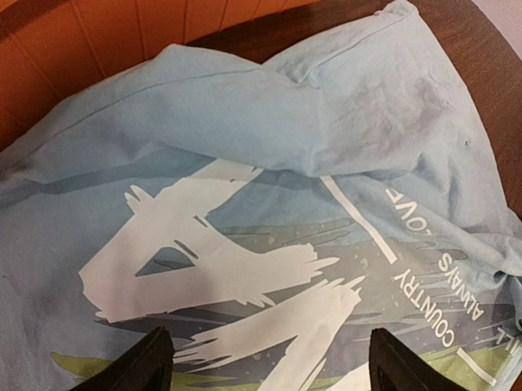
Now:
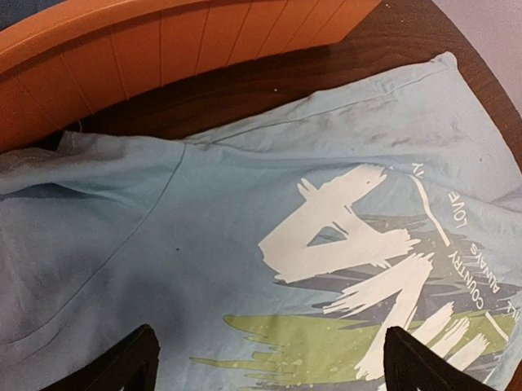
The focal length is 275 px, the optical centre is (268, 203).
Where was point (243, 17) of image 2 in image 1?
out of view
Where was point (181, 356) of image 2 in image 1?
out of view
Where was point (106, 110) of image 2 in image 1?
hidden
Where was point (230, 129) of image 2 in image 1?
hidden
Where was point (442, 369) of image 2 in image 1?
on the gripper
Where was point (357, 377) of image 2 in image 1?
out of view
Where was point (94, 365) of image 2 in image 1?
on the gripper
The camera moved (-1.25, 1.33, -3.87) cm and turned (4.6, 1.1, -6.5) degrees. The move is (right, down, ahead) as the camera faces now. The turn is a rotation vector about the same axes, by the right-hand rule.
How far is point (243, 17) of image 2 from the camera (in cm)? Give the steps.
Match in image 1: out of view, so can't triangulate
Depth ≈ 13.5 cm
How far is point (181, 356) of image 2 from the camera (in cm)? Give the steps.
Match in image 1: out of view, so can't triangulate
Depth ≈ 13.4 cm
